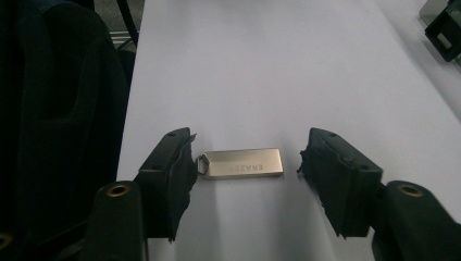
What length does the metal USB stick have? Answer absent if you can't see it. close to 1.5 inches
